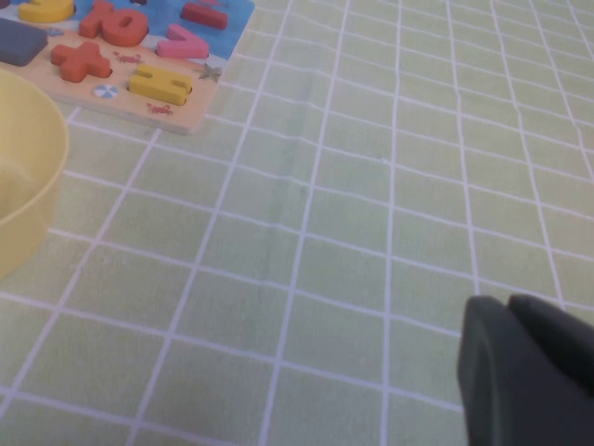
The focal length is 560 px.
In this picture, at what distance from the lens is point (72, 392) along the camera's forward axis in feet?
0.749

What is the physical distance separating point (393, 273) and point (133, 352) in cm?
13.9

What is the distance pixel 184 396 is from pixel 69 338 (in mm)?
57

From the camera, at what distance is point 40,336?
9.53 inches

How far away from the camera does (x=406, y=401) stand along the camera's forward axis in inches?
9.79

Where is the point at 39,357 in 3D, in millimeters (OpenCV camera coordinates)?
(-104, 53, 236)

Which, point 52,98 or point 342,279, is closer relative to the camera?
point 342,279

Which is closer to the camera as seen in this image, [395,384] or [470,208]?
[395,384]

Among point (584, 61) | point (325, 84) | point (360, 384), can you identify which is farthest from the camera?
point (584, 61)

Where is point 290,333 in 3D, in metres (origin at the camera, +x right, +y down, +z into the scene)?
(0.001, 0.049, 0.263)

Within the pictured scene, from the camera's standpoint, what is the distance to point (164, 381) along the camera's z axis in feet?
0.775

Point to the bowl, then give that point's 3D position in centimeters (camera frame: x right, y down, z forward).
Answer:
(29, 176), at (-13.8, -2.8, 30.0)

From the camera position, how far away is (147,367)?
0.787ft

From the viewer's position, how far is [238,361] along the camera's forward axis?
24.8 cm

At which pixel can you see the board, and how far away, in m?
[185, 116], 0.357 m

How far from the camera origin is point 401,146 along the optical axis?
382mm

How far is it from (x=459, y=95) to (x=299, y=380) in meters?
0.291

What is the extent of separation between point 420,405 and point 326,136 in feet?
0.633

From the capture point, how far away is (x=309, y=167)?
1.150 feet
